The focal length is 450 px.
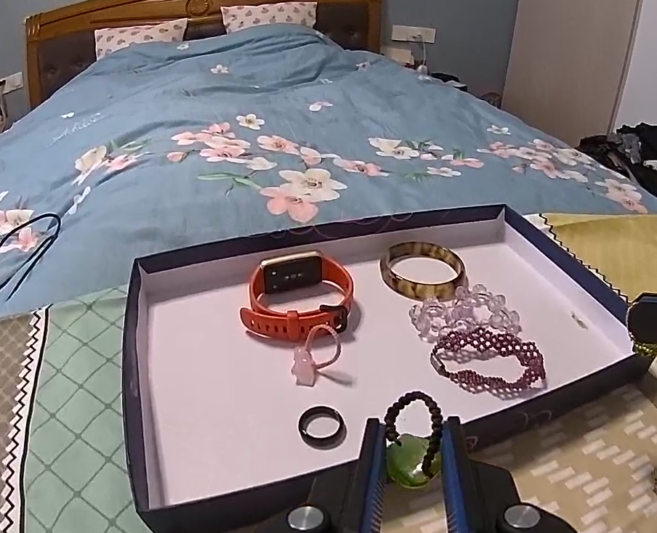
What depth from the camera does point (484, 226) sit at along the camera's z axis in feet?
1.18

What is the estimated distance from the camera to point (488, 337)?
251 millimetres

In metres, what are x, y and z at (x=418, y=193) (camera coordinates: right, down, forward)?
(0.124, -0.104, 0.617)

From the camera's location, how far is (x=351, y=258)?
332mm

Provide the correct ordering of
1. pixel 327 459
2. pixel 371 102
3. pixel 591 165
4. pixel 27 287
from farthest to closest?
1. pixel 371 102
2. pixel 591 165
3. pixel 27 287
4. pixel 327 459

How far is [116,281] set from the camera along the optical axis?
421 millimetres

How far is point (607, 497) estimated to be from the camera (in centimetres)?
16.4

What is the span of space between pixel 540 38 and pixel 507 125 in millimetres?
1527

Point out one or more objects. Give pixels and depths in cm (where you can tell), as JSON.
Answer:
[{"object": "tortoiseshell bangle", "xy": [422, 278]}, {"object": "dark blue tray", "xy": [139, 388], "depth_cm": 20.7}, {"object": "green pendant", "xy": [410, 468], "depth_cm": 11.2}, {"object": "blue floral bed", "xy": [232, 141]}, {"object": "black ring", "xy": [323, 426]}, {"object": "patterned cloth", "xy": [588, 505], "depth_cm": 16.3}]

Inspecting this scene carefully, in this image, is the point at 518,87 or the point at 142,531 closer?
the point at 142,531

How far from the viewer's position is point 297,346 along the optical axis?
10.19 inches

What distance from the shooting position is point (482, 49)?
7.711 feet

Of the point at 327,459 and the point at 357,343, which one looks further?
the point at 357,343

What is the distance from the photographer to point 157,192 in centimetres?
54.8

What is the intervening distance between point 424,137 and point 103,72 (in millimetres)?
1409

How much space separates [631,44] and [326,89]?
144.9cm

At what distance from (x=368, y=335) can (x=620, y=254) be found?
27.1 centimetres

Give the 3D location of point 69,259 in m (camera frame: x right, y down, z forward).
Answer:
(-0.298, -0.016, 0.450)
